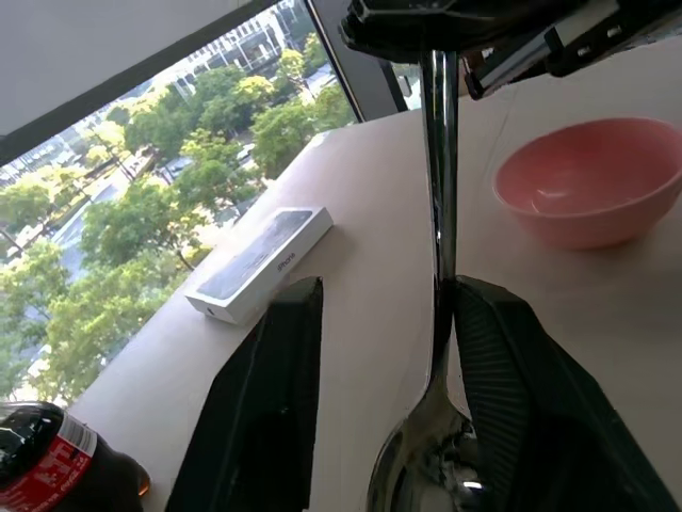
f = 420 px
How far back from the lens is pixel column 503, row 22? Roughly is fine. Answer: 0.09 metres
Identify whichever of pixel column 36, row 124 and pixel column 301, row 170 lies farther from the camera. Answer: pixel column 301, row 170
Is pixel column 520, row 150 nearer to the camera than the flat dark-topped white box, or the other way round? Answer: pixel column 520, row 150
